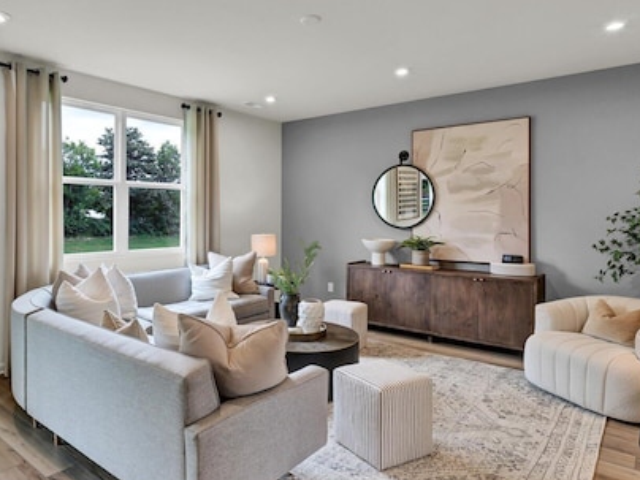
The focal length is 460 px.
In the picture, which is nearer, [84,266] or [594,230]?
[84,266]

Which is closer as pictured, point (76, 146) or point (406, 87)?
point (76, 146)

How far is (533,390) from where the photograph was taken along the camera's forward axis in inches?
153

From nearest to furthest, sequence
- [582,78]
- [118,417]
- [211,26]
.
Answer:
[118,417] < [211,26] < [582,78]

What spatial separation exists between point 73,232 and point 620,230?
16.8ft

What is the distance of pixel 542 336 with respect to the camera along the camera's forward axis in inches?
153

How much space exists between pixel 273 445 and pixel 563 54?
3928mm

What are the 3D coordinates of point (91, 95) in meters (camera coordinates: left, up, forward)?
(2.28, 1.44, 4.20)

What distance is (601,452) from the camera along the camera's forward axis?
2993mm

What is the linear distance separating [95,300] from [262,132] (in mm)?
3874

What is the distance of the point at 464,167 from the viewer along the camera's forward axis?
5376 millimetres

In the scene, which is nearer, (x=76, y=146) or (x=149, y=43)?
(x=149, y=43)

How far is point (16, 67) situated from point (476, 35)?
12.3ft

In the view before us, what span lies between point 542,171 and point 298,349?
10.8 ft

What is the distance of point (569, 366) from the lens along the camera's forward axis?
3.62 m

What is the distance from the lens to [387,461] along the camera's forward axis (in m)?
2.59

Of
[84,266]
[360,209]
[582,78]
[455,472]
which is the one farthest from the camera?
[360,209]

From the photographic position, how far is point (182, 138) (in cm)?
525

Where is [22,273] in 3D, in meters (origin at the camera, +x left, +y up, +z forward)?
(2.53, -0.29, 3.59)

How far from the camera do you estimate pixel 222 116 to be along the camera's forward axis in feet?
18.9

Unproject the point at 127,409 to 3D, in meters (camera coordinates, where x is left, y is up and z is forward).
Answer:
(0.86, -0.75, 1.98)

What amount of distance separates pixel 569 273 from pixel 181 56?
13.8 feet

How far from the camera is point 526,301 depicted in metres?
4.65
